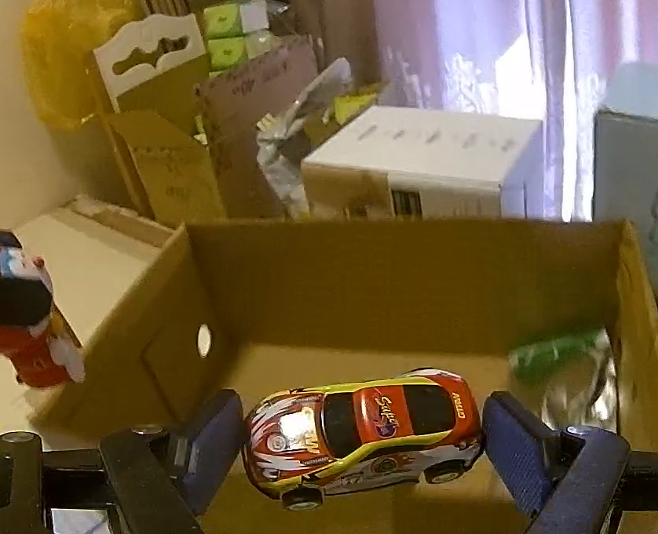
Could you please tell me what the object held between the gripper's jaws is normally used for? Playing, as a toy
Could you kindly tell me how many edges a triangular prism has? Nine edges
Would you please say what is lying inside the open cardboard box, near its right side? A shiny silver and green packet
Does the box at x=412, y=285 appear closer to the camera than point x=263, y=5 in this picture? yep
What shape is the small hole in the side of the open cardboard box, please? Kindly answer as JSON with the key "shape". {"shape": "oval"}
